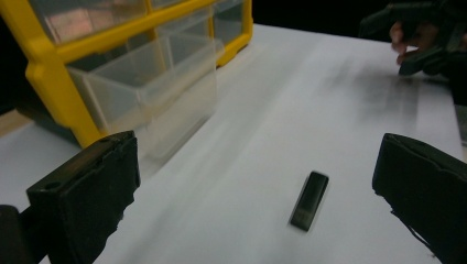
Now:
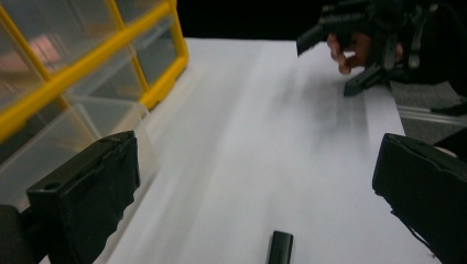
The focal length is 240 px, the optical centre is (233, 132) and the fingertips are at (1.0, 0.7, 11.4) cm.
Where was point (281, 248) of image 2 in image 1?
[316, 185]
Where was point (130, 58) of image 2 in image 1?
[207, 18]
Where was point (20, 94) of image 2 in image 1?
[125, 18]
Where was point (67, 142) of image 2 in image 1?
[140, 75]
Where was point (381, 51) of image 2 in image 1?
[448, 35]
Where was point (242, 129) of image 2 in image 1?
[292, 97]
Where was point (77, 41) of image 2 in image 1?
out of view
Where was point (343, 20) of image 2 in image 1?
[412, 7]
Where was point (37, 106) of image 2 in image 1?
[133, 32]
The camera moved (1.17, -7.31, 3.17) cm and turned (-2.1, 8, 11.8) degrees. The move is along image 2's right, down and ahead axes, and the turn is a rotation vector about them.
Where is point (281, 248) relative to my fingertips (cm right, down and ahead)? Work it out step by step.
Match in image 1: (316, 185)
Lens distortion: small
Without the rotation = (316, 185) rotated by (2.1, -8, -11.8) degrees = (287, 160)
Disparity in y = 160 - 248 = -88 px
Pixels from centre = 160 - 132 = 28 px
Depth = (focal length · move down - pixels from centre · move ahead) / disparity = (240 · (-7.31) - 28 · 3.17) / (-88) = (-1754.4 - 88.76) / (-88) = -1843.16 / (-88) = 20.9 cm
Right of the camera = (x - centre x) · depth / focal length = (281 - 233) · 20.9 / 240 = 4.2 cm
Down from the camera = (y - centre y) · depth / focal length = (248 - 132) · 20.9 / 240 = 10.1 cm
From the fingertips = (right, down, depth) - fingertips = (4.2, 10.1, 20.9) - (1.0, 0.7, 11.4) = (3.2, 9.4, 9.5) cm
Is that point where the fingertips would close? no
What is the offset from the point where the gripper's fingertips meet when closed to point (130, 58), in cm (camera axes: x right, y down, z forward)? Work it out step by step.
Match in image 1: (207, 18)
Lens distortion: small
Without the rotation = (207, 18) rotated by (2.1, -8, -11.8) degrees = (147, 15)
Disparity in y = 15 - 58 = -43 px
Pixels from centre = 15 - 132 = -117 px
Depth = (focal length · move down - pixels from centre · move ahead) / disparity = (240 · (-7.31) - (-117) · 3.17) / (-43) = (-1754.4 - (-370.89)) / (-43) = -1383.51 / (-43) = 32.2 cm
Right of the camera = (x - centre x) · depth / focal length = (130 - 233) · 32.2 / 240 = -13.8 cm
Down from the camera = (y - centre y) · depth / focal length = (58 - 132) · 32.2 / 240 = -9.9 cm
From the fingertips = (right, down, depth) - fingertips = (-13.8, -9.9, 32.2) - (1.0, 0.7, 11.4) = (-14.8, -10.6, 20.8) cm
Is that point where the fingertips would close? no
